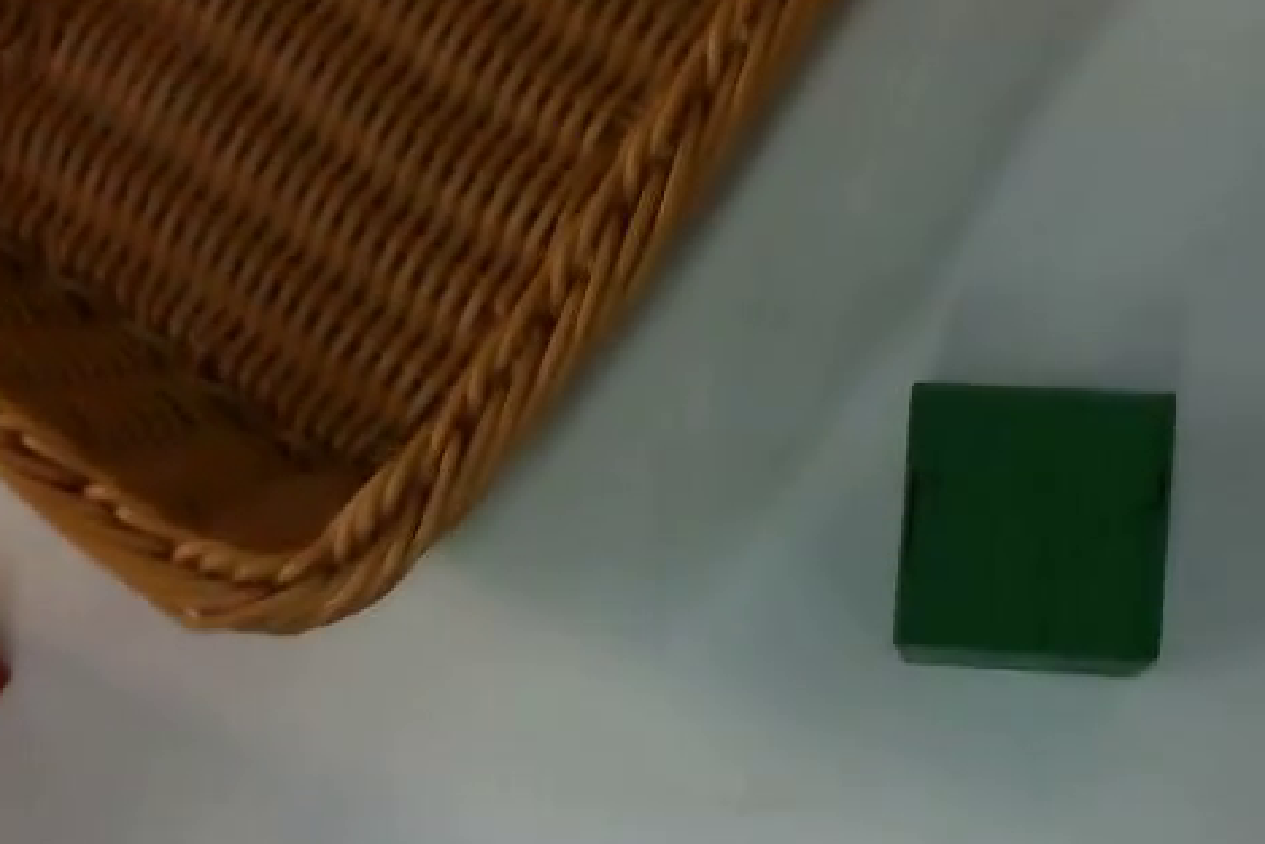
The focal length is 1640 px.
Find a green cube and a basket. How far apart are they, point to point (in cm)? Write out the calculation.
Green cube: at (1031, 567), depth ≈ 29.7 cm
Basket: at (295, 222), depth ≈ 36.0 cm
Difference across the image ≈ 17.0 cm
Depth difference = 36.0 − 29.7 = 6.3 cm
Distance = √(difference across the image² + depth difference²) = √(17.0² + 6.3²) = 18.1 cm
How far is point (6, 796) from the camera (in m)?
0.371
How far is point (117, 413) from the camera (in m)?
0.331
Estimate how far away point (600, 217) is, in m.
0.296
